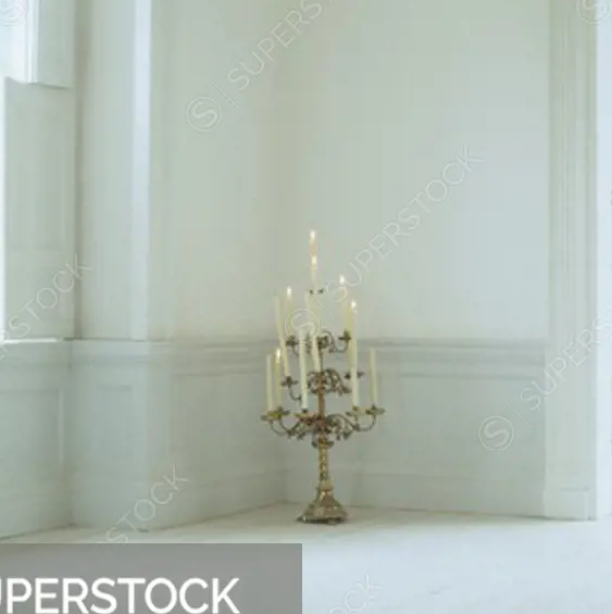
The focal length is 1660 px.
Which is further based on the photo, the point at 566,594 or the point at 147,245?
the point at 147,245

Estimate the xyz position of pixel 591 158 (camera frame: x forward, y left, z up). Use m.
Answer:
(6.47, -1.12, 0.58)

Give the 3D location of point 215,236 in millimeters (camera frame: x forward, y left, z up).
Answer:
(6677, 361, 284)

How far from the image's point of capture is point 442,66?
22.1ft

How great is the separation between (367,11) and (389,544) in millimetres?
2333

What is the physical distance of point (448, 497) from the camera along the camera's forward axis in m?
6.75

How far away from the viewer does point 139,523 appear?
624 centimetres

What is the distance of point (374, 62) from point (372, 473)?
1.71m

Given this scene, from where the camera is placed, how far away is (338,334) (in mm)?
6943

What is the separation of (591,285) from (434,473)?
3.34 ft

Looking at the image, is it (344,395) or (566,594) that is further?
(344,395)

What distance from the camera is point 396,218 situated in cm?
683

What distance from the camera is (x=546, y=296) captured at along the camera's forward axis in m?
6.55

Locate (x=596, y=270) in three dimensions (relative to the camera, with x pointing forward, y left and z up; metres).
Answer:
(6.47, -1.14, 0.14)

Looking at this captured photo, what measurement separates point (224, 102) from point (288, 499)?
1.71m

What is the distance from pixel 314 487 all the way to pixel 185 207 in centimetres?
135

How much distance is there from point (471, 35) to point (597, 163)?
2.47ft

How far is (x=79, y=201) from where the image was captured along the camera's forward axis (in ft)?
21.3

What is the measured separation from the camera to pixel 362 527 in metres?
6.24

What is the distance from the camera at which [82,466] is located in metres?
6.42
